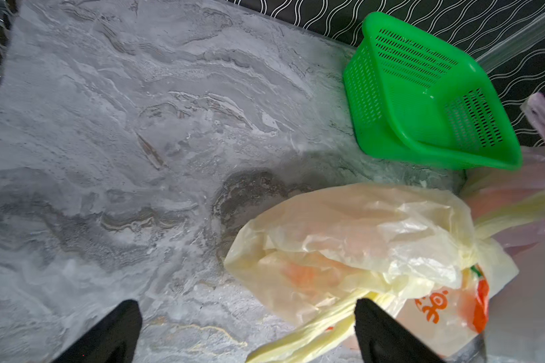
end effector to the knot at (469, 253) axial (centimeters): 6.6
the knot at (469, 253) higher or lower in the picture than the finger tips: higher
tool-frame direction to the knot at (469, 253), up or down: down
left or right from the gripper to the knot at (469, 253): right
